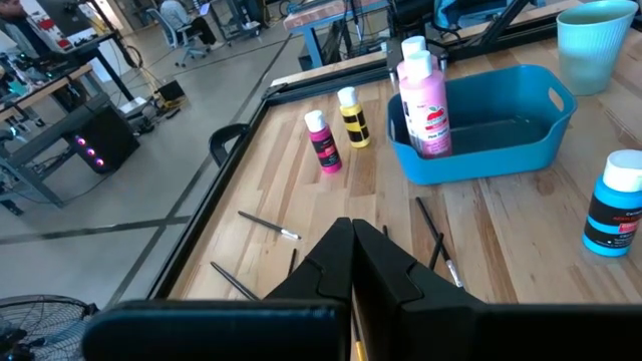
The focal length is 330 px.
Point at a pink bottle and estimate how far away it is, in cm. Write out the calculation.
Location: (322, 138)
Edges: (312, 112), (333, 171)
Size in the image = sqrt((333 - 312)^2 + (171 - 112)^2) = 63 px
Real size: about 10.0 cm
Depth = focal length * real size / size in the image = 330 * 10.0 / 63 = 52.4 cm
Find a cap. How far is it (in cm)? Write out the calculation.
Location: (623, 169)
Edges: (622, 150), (622, 191)
Size in the image = 191 - 150 = 41 px
Real size: about 3.1 cm
Depth = focal length * real size / size in the image = 330 * 3.1 / 41 = 25.0 cm
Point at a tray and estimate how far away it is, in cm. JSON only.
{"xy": [509, 121], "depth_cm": 46.8}
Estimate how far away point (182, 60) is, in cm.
549.7
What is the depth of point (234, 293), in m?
0.396
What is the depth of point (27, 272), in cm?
220.3
